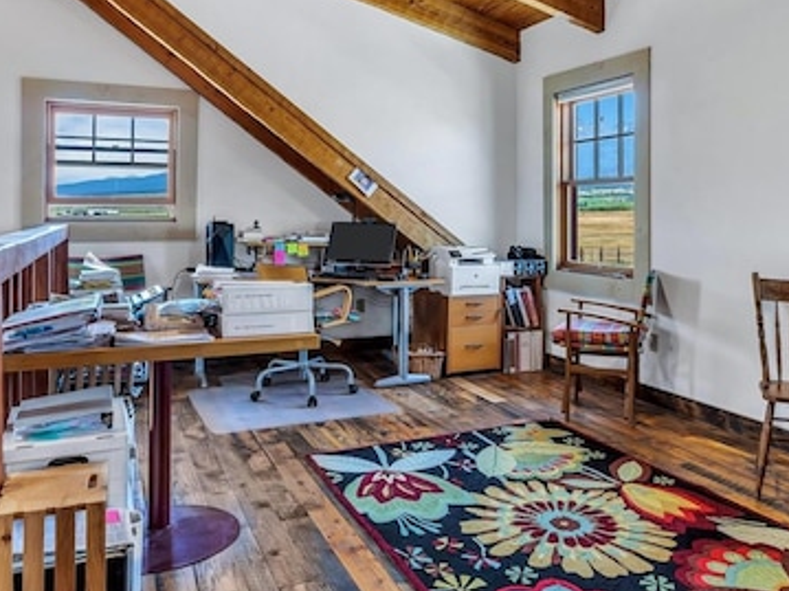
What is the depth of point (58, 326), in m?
2.217
